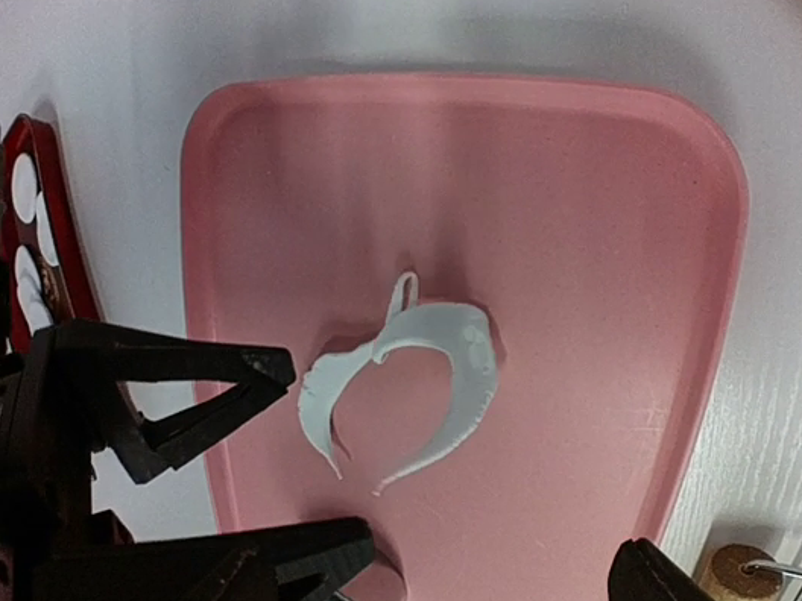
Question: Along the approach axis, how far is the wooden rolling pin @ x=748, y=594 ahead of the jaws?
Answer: 19 millimetres

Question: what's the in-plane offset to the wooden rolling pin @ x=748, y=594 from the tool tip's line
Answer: 99 millimetres right and 61 millimetres down

